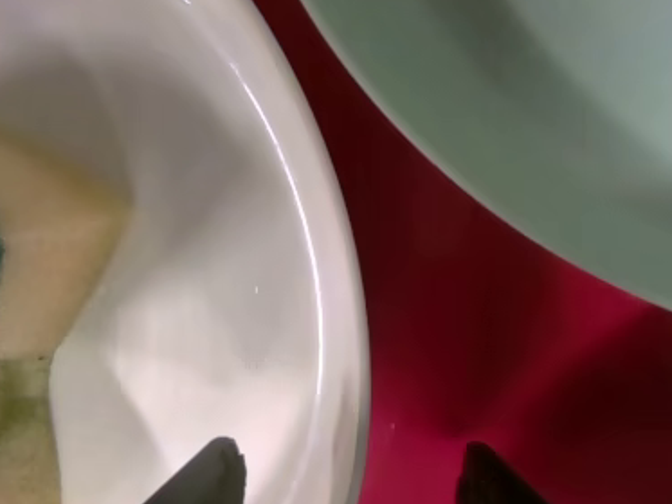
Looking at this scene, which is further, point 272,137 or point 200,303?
point 200,303

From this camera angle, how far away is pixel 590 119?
87 millimetres

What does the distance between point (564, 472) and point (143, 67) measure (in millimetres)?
104

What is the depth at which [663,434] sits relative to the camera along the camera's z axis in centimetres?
9.6

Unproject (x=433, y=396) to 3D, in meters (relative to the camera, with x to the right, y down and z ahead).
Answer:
(0.018, 0.026, 0.106)

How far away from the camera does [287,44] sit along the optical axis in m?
0.10

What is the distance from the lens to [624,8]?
0.09 metres

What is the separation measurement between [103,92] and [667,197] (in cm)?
9.9

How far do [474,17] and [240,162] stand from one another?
4.4cm

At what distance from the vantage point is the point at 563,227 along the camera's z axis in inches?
2.99

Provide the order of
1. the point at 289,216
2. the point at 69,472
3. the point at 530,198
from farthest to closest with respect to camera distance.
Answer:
1. the point at 69,472
2. the point at 289,216
3. the point at 530,198

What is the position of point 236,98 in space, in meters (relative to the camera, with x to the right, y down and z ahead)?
(-0.016, -0.025, 0.096)

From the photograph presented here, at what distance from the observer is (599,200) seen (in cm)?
8.1

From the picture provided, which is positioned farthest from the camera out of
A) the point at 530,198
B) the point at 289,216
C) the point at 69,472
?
the point at 69,472

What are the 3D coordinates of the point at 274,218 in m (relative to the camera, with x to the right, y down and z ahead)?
(-0.010, -0.006, 0.100)

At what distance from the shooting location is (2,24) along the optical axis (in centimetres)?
11.5

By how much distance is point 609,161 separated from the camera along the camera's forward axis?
8.5cm

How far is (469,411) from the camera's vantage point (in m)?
0.10

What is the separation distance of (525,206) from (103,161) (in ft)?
0.27

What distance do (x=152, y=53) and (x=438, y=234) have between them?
59 mm

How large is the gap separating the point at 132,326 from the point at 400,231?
58 mm

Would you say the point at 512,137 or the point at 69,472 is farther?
the point at 69,472

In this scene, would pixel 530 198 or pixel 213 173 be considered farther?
pixel 213 173
